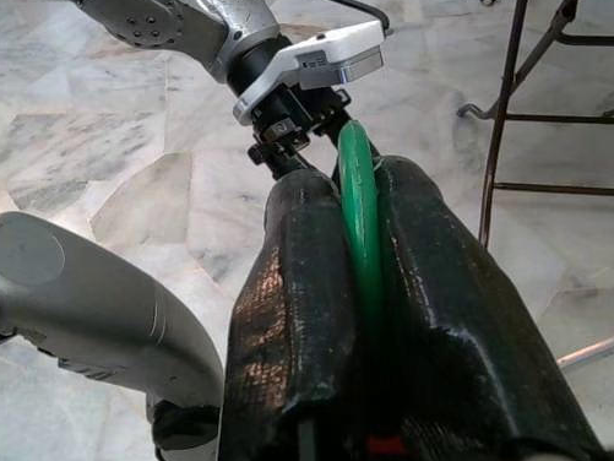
Q1. How far back from the lens is the surface at (199, 189) (millimetres)? Answer in JSON.
A1. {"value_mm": 1256}

Q2. Does the surface at (20, 137) lie beyond 1100 mm of the camera? Answer in JSON.
A2. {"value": true}

Q3. depth of the surface at (197, 438)
I need it in millimetres. Answer in JSON.
A3. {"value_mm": 517}

